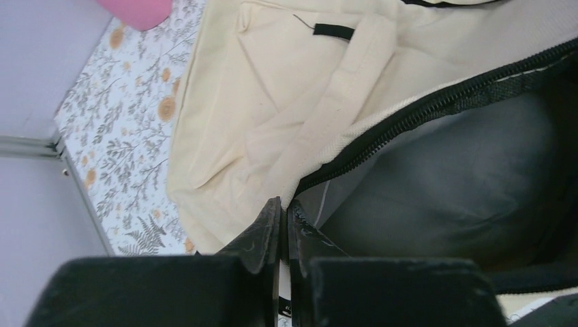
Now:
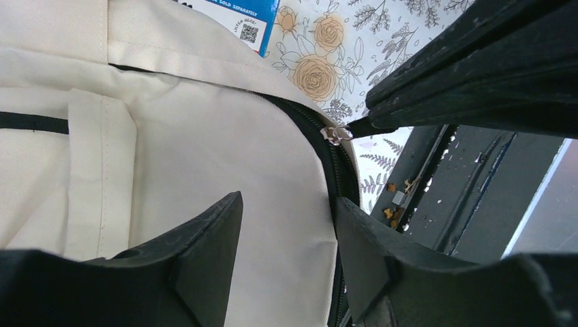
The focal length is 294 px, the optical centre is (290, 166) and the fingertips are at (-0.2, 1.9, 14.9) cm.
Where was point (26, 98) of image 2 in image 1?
[338, 18]
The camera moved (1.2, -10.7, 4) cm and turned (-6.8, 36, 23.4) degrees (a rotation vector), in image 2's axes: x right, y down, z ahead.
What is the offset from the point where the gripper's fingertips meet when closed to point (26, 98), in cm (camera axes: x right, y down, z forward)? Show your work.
Match in image 1: (338, 18)
Lens distortion: small
Without the rotation = (338, 18) rotated by (6.8, -36, -23.4) degrees = (48, -27)
Parallax in y = -27 − 98 = -125 px
Pixels from centre = -27 − 166 = -193 px
Depth = (focal length × move down − pixels from centre × move ahead) / parallax = (294 × (-10.7) − (-193) × 4) / (-125) = (-3145.8 − (-772)) / (-125) = -2373.8 / (-125) = 19.0 cm
Right of the camera ≈ -17.3 cm
Down from the camera ≈ -4.5 cm
From the fingertips = (right, down, depth) − fingertips = (-17.3, -4.5, 19.0) − (-0.2, 1.9, 14.9) = (-17.1, -6.4, 4.1) cm
If I closed now, would that point be between the fingertips? no
